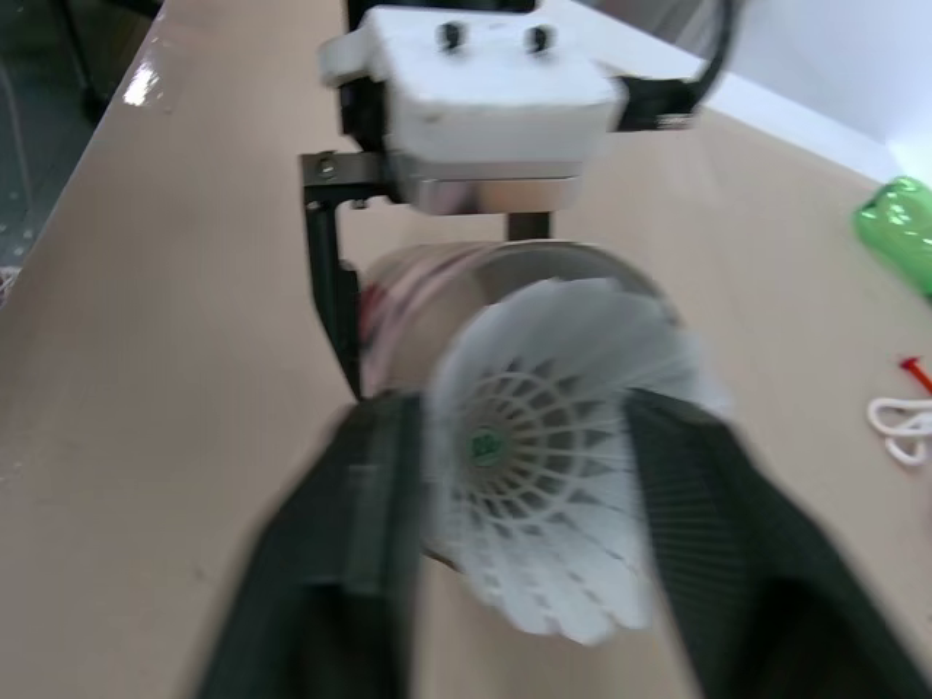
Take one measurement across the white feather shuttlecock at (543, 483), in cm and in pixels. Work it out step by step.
Physical span ≈ 6.2 cm
Endpoints: (511, 622), (591, 278)
Span in pixels = √((591 - 511)² + (622 - 278)²) = 353 px
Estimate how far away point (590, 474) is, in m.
0.12
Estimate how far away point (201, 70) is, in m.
0.34
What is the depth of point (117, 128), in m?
0.29
